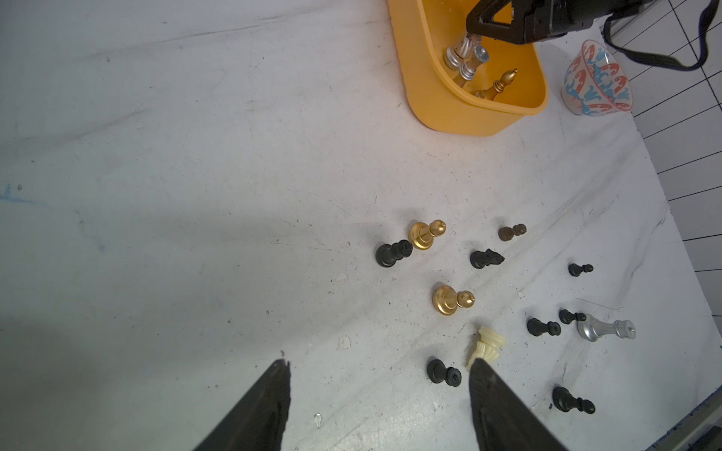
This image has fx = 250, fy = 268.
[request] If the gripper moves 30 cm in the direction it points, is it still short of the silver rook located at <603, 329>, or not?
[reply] no
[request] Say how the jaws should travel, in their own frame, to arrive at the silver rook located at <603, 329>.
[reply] 26.1 cm to the right, then 14.0 cm down, then 14.5 cm forward
